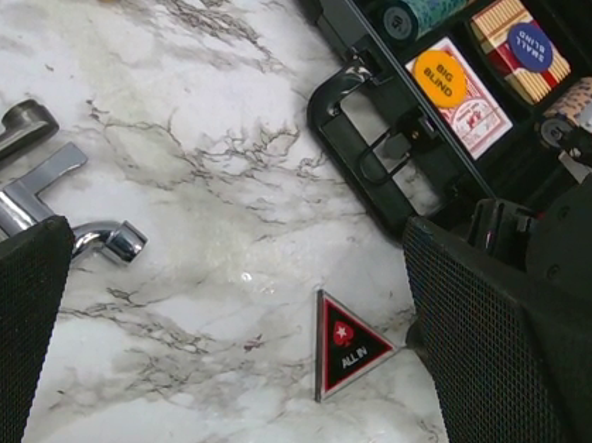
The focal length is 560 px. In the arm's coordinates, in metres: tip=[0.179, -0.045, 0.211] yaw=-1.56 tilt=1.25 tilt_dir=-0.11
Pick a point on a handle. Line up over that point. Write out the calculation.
Handle: pixel (331, 124)
Spot straight below the gripper: (127, 301)
Gap right in the picture ≈ 0.129 m
Gap up in the picture ≈ 0.125 m
Picture right, in the arm's axes = (cos(yaw), sin(yaw)) = (cos(-1.56), sin(-1.56)) = (0.011, -1.000)
Picture up, in the arm's axes = (-sin(yaw), cos(yaw)) = (1.000, 0.011)
Move = gap right × picture right + gap up × picture up = 0.129 × (0.011, -1.000) + 0.125 × (1.000, 0.011) = (0.126, -0.128) m
New position = tip + move = (0.179, -0.045) + (0.126, -0.128) = (0.305, -0.173) m
Length of the move = √(0.126² + (-0.128)²) = 0.180 m
Lined up already (within 0.02 m)? 0.180 ≥ 0.02, so no
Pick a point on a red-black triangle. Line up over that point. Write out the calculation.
Red-black triangle: pixel (352, 349)
Spot straight below the gripper: (127, 301)
Gap right in the picture ≈ 0.147 m
Gap up in the picture ≈ -0.026 m
Picture right, in the arm's axes = (cos(yaw), sin(yaw)) = (cos(-1.56), sin(-1.56)) = (0.011, -1.000)
Picture up, in the arm's axes = (-sin(yaw), cos(yaw)) = (1.000, 0.011)
Move = gap right × picture right + gap up × picture up = 0.147 × (0.011, -1.000) + (-0.026) × (1.000, 0.011) = (-0.024, -0.147) m
New position = tip + move = (0.179, -0.045) + (-0.024, -0.147) = (0.155, -0.192) m
Length of the move = √((-0.024)² + (-0.147)²) = 0.149 m
Lined up already (within 0.02 m)? 0.149 ≥ 0.02, so no
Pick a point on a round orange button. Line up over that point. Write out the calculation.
Round orange button: pixel (441, 75)
Spot straight below the gripper: (127, 301)
Gap right in the picture ≈ 0.221 m
Gap up in the picture ≈ 0.177 m
Picture right, in the arm's axes = (cos(yaw), sin(yaw)) = (cos(-1.56), sin(-1.56)) = (0.011, -1.000)
Picture up, in the arm's axes = (-sin(yaw), cos(yaw)) = (1.000, 0.011)
Move = gap right × picture right + gap up × picture up = 0.221 × (0.011, -1.000) + 0.177 × (1.000, 0.011) = (0.179, -0.219) m
New position = tip + move = (0.179, -0.045) + (0.179, -0.219) = (0.358, -0.264) m
Length of the move = √(0.179² + (-0.219)²) = 0.283 m
Lined up already (within 0.02 m)? 0.283 ≥ 0.02, so no
